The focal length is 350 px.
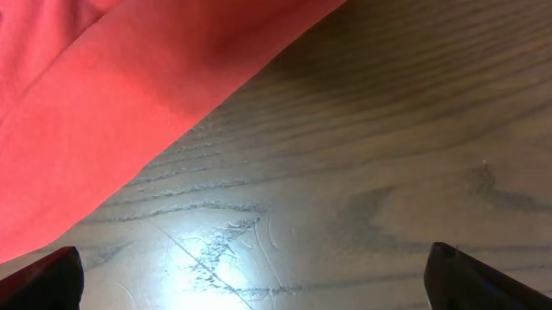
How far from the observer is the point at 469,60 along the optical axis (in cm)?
19.7

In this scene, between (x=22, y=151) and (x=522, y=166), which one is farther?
(x=522, y=166)

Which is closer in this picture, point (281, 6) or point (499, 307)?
point (499, 307)

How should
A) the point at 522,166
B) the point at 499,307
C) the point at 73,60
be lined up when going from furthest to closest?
the point at 522,166, the point at 73,60, the point at 499,307

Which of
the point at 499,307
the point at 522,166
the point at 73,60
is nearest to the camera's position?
the point at 499,307

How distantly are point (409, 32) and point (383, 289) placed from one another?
148mm

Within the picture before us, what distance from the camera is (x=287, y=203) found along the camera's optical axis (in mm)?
204

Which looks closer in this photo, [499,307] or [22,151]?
[499,307]

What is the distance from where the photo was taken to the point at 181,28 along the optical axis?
180 mm

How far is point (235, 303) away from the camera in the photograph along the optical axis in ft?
0.691

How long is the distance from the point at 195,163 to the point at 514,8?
0.636 feet

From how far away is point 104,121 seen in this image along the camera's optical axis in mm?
187

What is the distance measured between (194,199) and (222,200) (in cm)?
1.6

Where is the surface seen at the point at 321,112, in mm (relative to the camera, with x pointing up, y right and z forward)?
(24, 25, 197)

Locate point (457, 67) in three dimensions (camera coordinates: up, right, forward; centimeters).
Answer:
(4.8, 10.0, 19.8)

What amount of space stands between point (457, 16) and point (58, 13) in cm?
21.6

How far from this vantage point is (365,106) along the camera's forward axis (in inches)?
7.79

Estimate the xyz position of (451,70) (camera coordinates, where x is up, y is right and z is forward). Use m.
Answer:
(0.047, 0.096, 0.198)

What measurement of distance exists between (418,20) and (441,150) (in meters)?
0.073

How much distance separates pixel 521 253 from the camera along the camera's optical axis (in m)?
0.217

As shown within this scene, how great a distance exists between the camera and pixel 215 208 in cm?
20.1

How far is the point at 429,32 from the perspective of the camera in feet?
0.636

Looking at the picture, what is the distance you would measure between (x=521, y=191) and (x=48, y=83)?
0.896 ft
